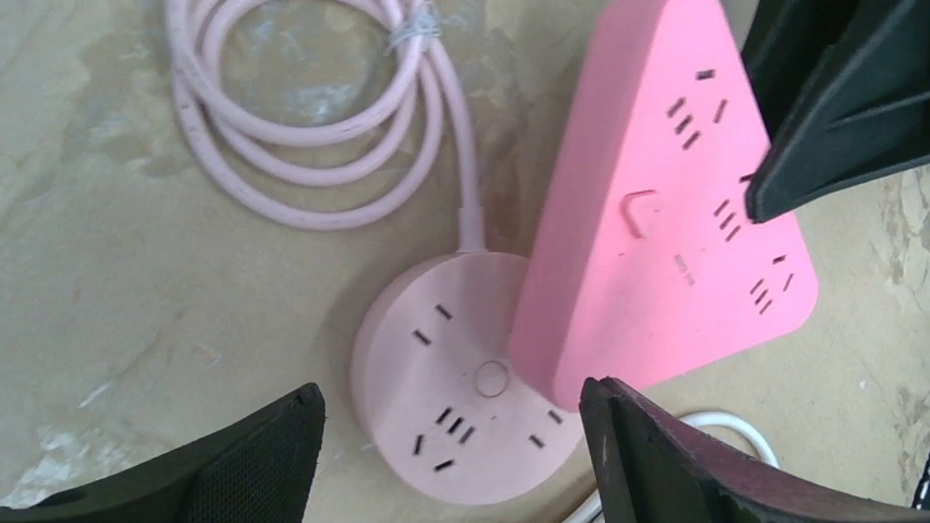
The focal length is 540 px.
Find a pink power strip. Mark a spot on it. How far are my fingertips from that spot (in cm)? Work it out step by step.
Where the fingertips would meet: at (463, 388), depth ~ 14.8 cm
Pink power strip: at (667, 282), depth ~ 18.3 cm
Ahead = object depth - fingertip depth = 18.3 - 14.8 = 3.5 cm
Right of the fingertips ~ 6.7 cm
Down from the fingertips ~ -3.0 cm
Straight-line distance = sqrt(ahead**2 + right**2 + down**2) = sqrt(3.5**2 + 6.7**2 + (-3.0)**2) = 8.1 cm
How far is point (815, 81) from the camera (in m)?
0.176
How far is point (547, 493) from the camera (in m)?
0.258
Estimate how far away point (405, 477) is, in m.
0.201
